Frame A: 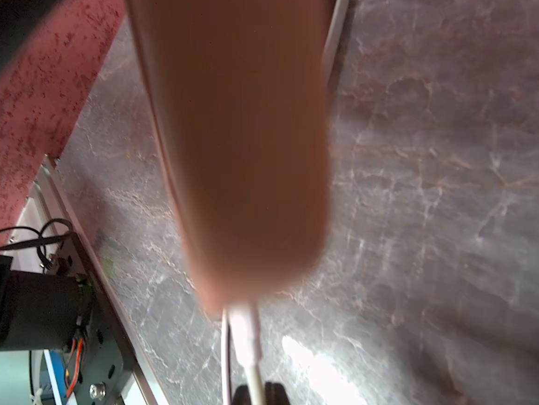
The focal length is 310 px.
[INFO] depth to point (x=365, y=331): 5.7 in
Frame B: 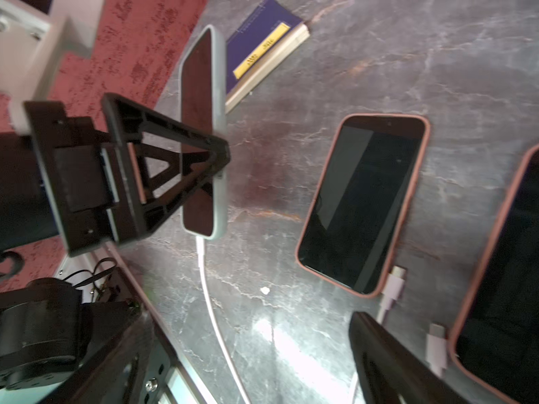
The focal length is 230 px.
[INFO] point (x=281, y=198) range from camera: 10.0 in
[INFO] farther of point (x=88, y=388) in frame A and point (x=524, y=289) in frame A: Point (x=88, y=388) in frame A
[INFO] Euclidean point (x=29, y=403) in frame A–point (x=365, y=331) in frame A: 14.8 in
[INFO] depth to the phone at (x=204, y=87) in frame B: 7.0 in
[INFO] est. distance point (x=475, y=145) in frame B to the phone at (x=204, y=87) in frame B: 8.5 in
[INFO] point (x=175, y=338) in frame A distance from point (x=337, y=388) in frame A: 4.8 in
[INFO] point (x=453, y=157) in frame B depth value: 7.7 in
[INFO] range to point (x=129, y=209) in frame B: 4.1 in
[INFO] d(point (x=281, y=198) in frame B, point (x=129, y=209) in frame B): 6.7 in
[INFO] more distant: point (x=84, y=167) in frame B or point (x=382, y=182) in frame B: Point (x=382, y=182) in frame B
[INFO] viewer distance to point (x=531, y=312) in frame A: 4.6 in
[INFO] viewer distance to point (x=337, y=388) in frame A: 5.7 in
